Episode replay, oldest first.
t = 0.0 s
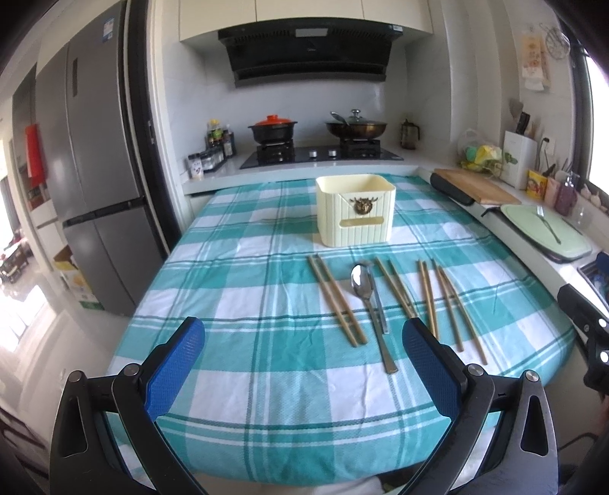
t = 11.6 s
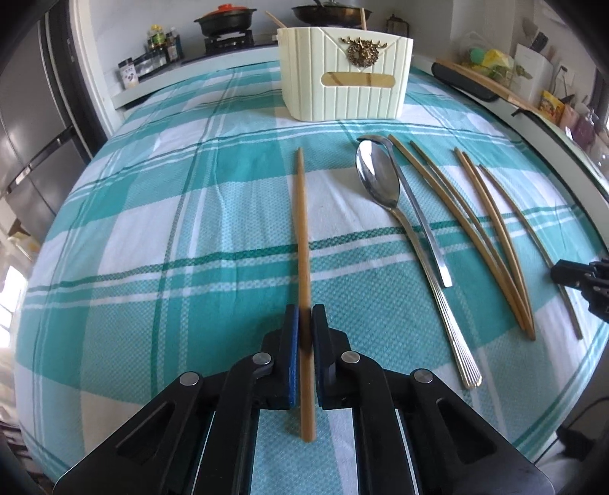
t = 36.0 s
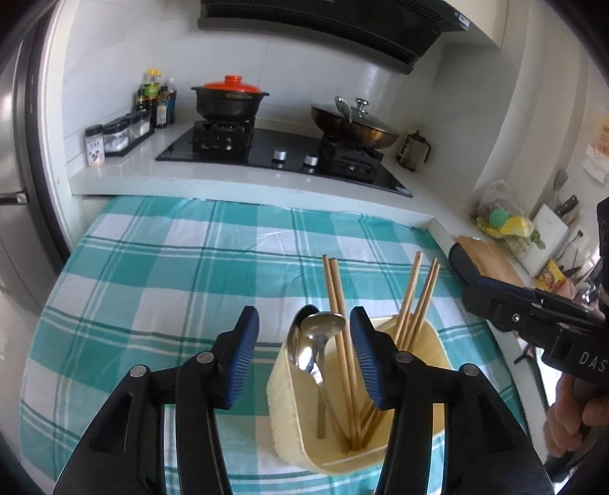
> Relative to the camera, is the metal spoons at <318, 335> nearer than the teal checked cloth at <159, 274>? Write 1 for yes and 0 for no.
1
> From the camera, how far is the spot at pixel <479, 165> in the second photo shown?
214 millimetres
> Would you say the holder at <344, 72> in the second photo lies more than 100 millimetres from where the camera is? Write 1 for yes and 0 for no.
1
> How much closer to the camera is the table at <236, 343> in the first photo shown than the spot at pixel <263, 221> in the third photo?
164 millimetres
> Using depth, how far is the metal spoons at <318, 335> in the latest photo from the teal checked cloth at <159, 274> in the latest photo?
286 millimetres
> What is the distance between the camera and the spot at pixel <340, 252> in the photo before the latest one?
149 millimetres
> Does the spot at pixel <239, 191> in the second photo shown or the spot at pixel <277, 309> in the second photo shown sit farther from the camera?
the spot at pixel <239, 191> in the second photo shown
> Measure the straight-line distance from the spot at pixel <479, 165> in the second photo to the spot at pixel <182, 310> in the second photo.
334 millimetres
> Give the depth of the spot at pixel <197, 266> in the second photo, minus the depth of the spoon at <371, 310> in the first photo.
-201 millimetres
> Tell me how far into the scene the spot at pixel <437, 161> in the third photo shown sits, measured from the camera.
835 millimetres
